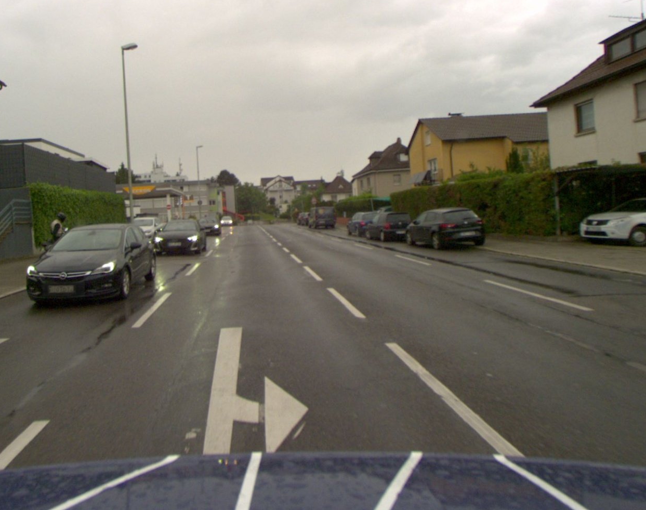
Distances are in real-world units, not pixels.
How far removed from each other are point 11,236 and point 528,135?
1536 inches

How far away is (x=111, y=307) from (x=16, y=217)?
13.0 metres

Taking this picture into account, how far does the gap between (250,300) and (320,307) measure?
1523 millimetres

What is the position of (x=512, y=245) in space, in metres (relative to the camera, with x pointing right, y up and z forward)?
(6.48, 0.42, 17.89)

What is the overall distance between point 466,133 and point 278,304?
37.1 meters

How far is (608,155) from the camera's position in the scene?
2271 centimetres

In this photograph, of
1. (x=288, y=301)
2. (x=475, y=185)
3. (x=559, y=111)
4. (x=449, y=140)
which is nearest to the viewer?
(x=288, y=301)

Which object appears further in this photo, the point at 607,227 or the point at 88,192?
the point at 88,192

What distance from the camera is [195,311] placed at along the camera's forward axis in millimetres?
8058

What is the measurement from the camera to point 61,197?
64.7 ft

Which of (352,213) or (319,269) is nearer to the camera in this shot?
(319,269)

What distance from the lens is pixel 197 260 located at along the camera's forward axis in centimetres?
1713

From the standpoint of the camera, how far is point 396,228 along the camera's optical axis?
23.1m

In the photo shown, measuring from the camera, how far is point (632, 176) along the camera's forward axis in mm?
16584

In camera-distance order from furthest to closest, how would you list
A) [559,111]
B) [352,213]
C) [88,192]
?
[352,213], [559,111], [88,192]

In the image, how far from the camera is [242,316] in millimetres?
7773

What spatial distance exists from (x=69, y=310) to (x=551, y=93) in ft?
85.0

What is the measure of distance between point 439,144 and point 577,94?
19.2 meters

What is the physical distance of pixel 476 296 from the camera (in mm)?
9409

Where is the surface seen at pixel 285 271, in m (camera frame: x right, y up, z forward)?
(-1.16, -0.45, 13.32)

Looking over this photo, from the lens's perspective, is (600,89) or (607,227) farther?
(600,89)

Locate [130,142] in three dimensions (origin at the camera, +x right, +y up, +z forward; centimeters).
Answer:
(-989, 572, 2249)

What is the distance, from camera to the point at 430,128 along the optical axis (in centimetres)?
4436
